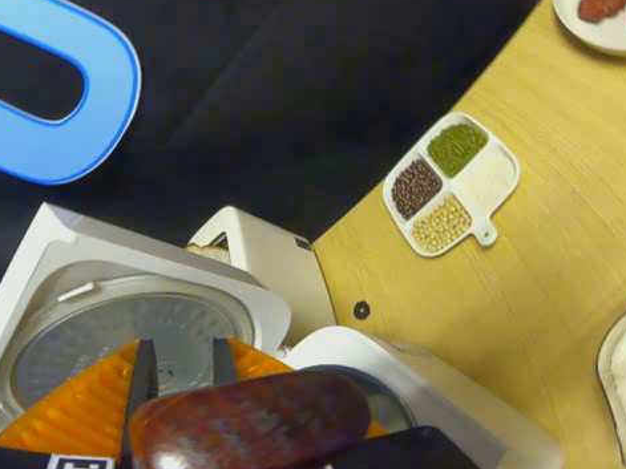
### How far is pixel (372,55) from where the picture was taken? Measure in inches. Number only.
21.3

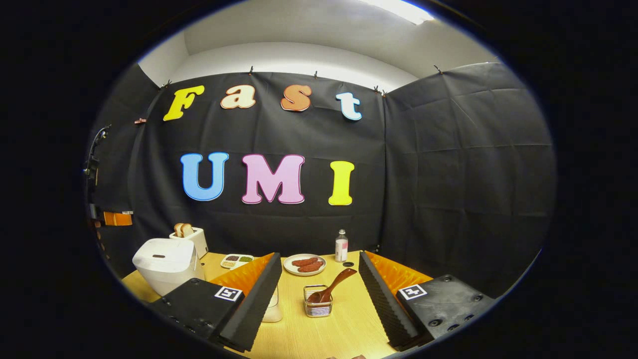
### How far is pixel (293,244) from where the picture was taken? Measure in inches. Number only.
34.9

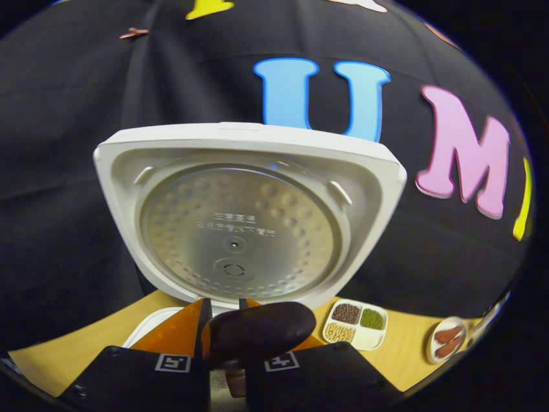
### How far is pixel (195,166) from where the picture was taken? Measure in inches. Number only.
5.2

